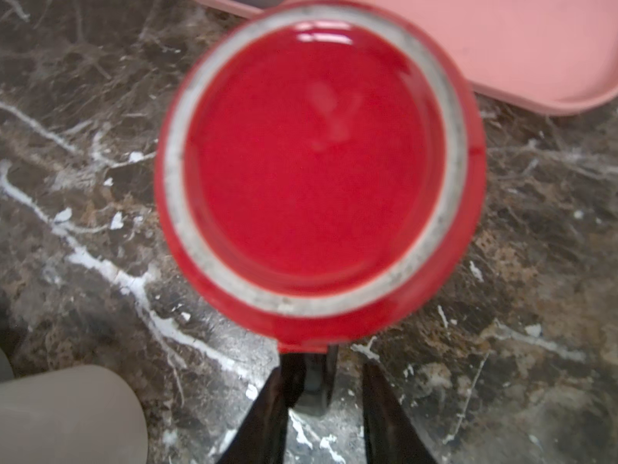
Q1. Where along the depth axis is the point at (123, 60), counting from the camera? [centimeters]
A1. 18.2

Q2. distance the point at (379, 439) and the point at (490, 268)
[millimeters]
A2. 103

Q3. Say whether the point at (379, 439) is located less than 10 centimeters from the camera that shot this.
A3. Yes.

